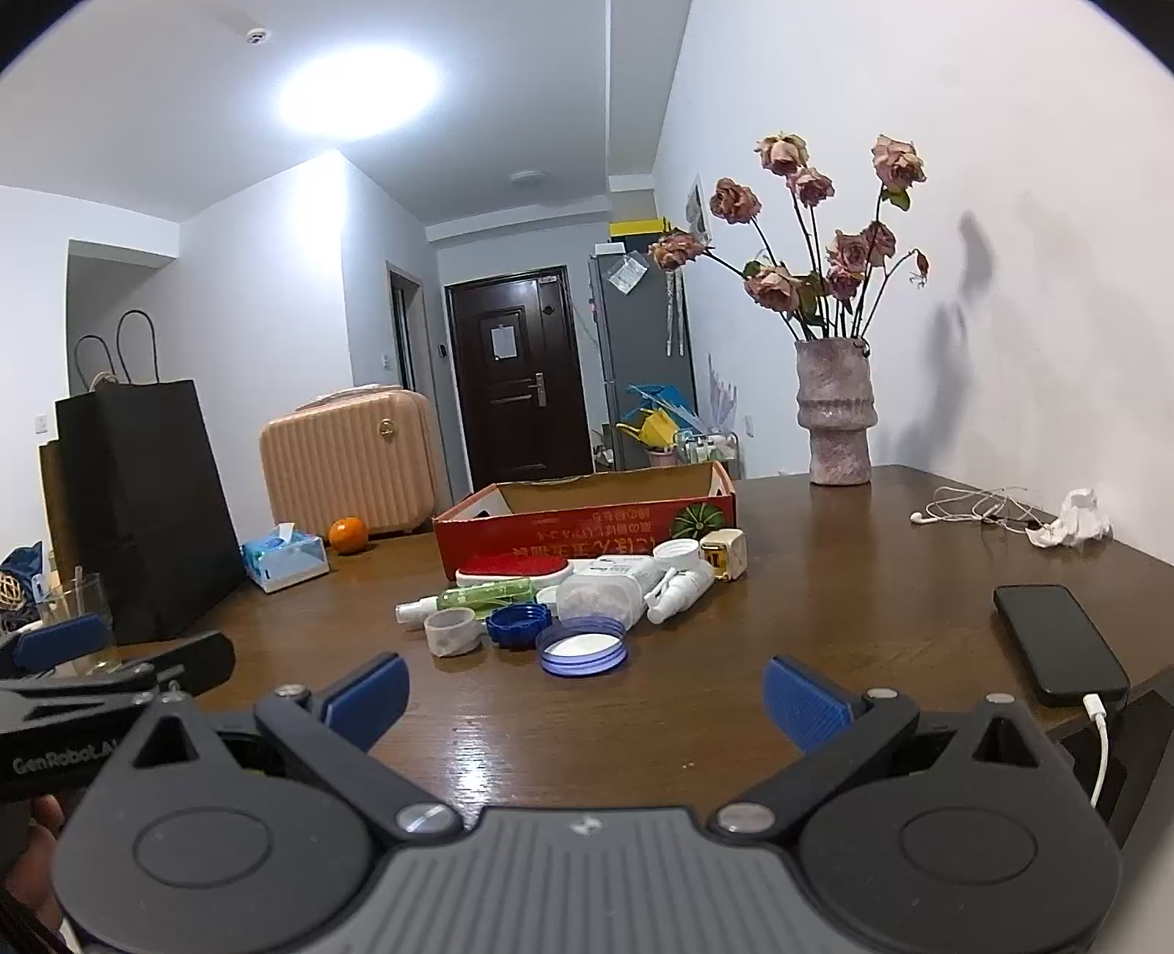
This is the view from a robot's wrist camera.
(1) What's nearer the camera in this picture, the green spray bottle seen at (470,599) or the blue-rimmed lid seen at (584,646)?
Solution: blue-rimmed lid
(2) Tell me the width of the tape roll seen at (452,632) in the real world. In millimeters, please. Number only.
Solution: 47
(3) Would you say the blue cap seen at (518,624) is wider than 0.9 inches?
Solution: Yes
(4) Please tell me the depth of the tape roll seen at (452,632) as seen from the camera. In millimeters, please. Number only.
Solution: 423
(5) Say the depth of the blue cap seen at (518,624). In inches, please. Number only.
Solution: 17.7
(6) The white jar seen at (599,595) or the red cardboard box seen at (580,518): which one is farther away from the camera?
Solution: red cardboard box
